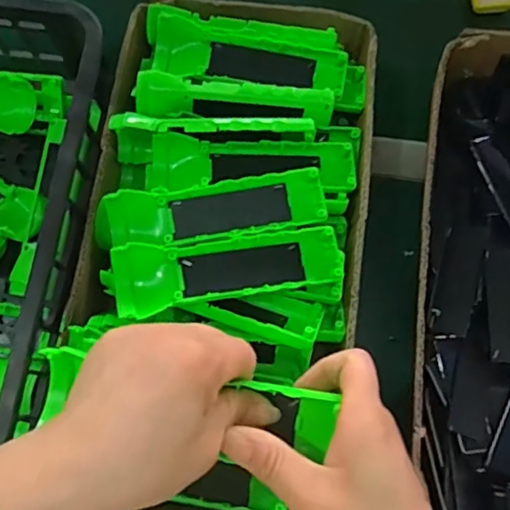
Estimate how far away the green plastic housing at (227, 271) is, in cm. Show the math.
Endpoints: (111, 281), (343, 261)
True span ≈ 16.7 cm
Span in pixels = √((343 - 111)² + (281 - 261)²) = 233 px
Focal length ≈ 570 px
Depth = focal length × true span / span in pixels = 570 × 16.7 / 233 = 40.9 cm
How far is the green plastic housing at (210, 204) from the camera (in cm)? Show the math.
Endpoints: (94, 226), (324, 198)
True span ≈ 17.8 cm
Span in pixels = √((324 - 94)² + (226 - 198)²) = 232 px
Depth = focal length × true span / span in pixels = 570 × 17.8 / 232 = 43.7 cm
